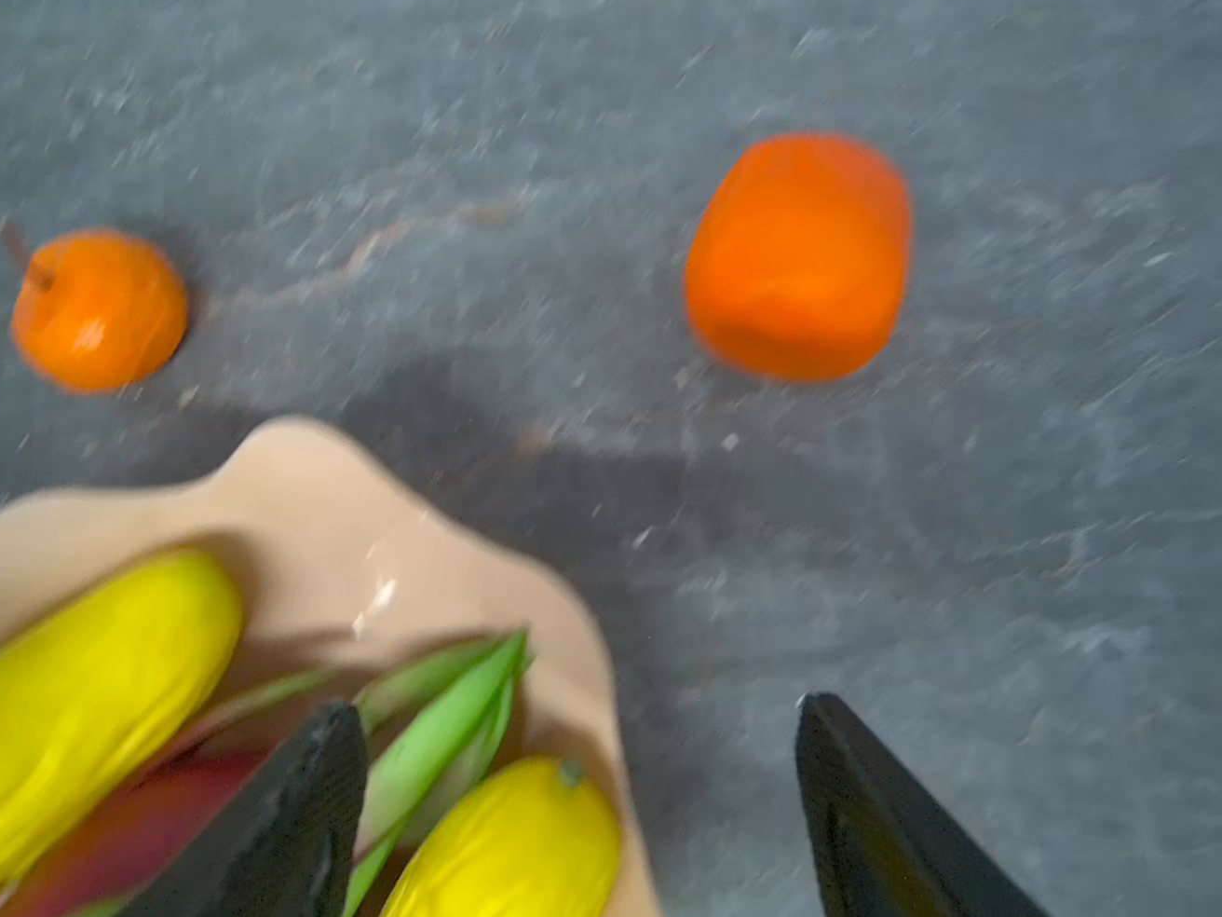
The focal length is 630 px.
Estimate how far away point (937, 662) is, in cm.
21.3
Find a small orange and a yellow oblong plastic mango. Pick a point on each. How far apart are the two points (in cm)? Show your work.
Small orange: at (804, 237), depth: about 18.9 cm
Yellow oblong plastic mango: at (33, 733), depth: about 16.5 cm
Difference in the image plane: about 24.8 cm
Depth difference = 18.9 - 16.5 = 2.4 cm
Total distance = sqrt(difference in the image plane^2 + depth difference^2) = sqrt(24.8^2 + 2.4^2) = 24.9 cm
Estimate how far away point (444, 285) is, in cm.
27.1
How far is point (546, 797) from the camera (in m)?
0.156
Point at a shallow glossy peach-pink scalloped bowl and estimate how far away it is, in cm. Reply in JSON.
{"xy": [363, 579], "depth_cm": 21.8}
